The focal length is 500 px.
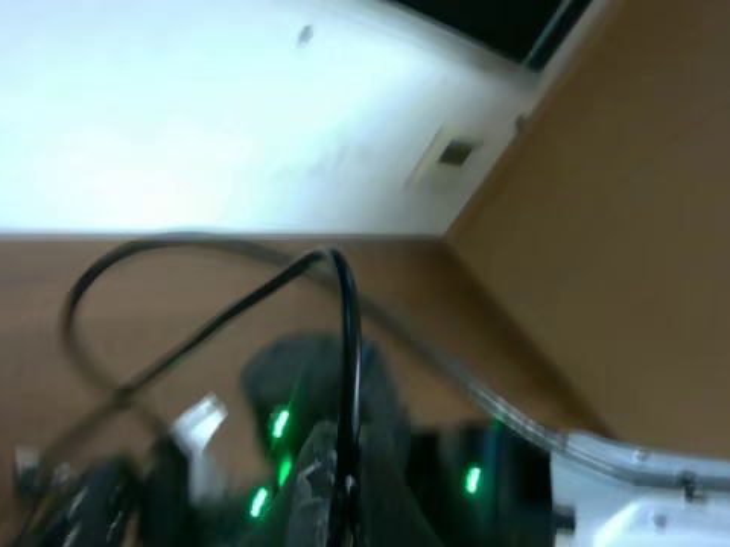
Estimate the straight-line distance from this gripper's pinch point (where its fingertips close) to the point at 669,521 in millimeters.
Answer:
191

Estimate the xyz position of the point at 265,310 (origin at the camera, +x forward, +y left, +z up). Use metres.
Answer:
(0.712, 0.144, -0.054)

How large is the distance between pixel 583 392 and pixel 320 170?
64.8 cm

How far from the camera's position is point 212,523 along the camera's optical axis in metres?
0.26

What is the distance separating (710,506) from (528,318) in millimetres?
846

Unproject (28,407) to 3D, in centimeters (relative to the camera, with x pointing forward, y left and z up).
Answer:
(46.2, 32.0, -12.8)

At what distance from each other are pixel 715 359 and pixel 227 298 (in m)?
0.77

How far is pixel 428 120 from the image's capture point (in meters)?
0.85

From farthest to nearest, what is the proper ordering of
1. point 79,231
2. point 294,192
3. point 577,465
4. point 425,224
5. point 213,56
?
point 425,224, point 294,192, point 79,231, point 213,56, point 577,465

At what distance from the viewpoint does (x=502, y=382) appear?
2.845 feet

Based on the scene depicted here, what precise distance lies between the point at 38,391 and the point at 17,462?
7.5 cm

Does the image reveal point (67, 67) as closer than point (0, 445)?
No

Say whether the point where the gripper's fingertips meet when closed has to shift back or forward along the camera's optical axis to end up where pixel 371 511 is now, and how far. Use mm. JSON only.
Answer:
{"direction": "back", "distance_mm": 33}

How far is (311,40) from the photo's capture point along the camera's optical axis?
2.035 feet

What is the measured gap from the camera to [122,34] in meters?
0.50

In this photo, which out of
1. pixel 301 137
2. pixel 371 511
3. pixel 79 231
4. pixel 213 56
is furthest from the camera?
pixel 301 137

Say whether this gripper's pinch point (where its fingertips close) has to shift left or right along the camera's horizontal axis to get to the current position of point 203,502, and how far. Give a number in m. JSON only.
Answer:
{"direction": "left", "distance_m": 0.090}

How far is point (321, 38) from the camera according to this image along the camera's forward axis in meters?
0.63

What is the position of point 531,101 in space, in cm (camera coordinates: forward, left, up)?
(97.2, -32.8, 34.0)

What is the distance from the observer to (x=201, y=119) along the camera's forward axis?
620 mm

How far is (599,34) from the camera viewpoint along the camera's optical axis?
923 mm

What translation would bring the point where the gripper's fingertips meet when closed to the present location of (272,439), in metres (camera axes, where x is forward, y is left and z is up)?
(0.141, 0.043, -0.046)

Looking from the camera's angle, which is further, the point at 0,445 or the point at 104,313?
the point at 104,313

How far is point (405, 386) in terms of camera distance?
29.06 inches

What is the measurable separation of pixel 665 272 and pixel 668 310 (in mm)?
65

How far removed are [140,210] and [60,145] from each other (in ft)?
0.46
